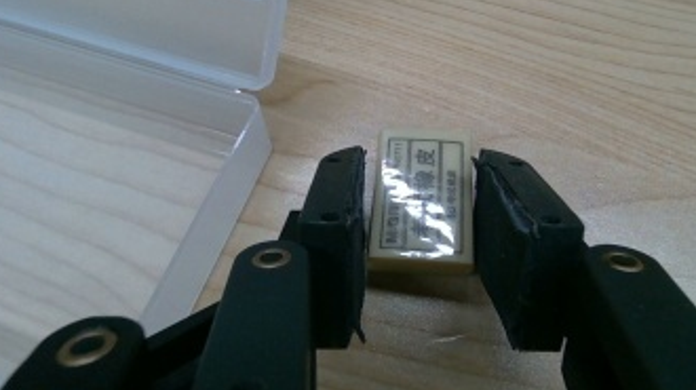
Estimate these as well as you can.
Moving the box at (x=112, y=17) which way, right or left, would make it more off-centre in the picture? Answer: Left.
Turning the picture 90 degrees clockwise into portrait, which half would hold the box at (x=112, y=17), the top or bottom? Answer: Top.
